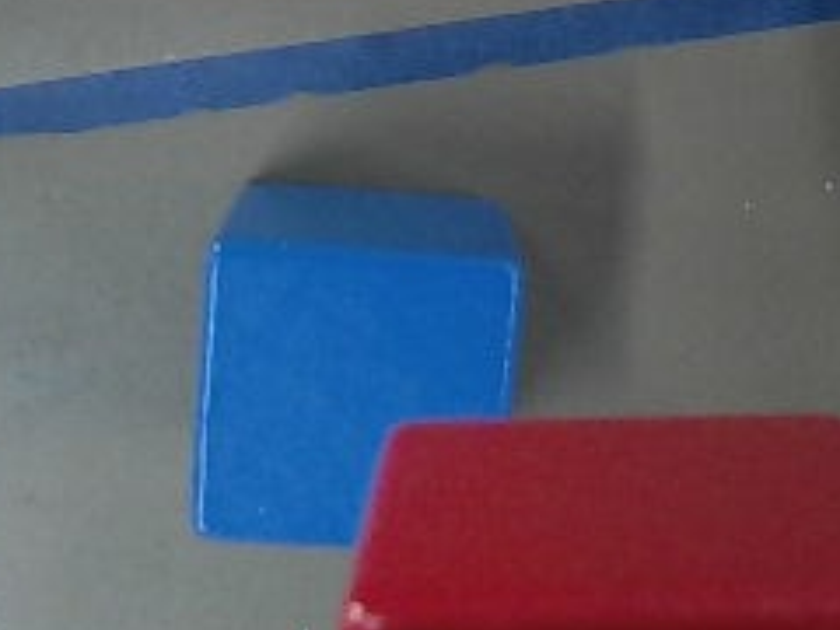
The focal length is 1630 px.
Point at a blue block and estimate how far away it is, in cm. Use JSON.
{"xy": [358, 313], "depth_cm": 25.3}
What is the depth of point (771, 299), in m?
0.308
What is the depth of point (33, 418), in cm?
30.3
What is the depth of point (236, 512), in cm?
25.7
